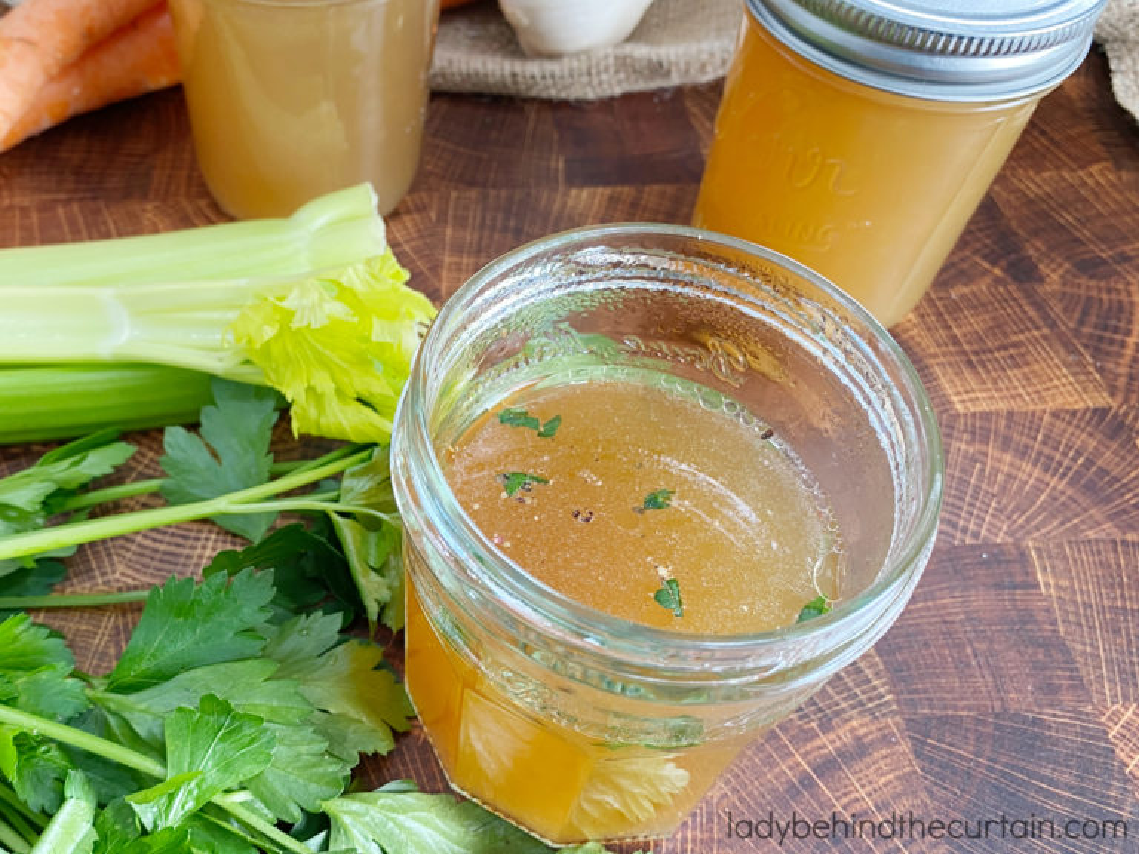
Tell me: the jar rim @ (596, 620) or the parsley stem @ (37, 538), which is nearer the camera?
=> Looks like the jar rim.
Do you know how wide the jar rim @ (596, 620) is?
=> About 3.1 inches, judging by the image.
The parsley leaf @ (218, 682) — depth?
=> I'd say 11.0 inches.
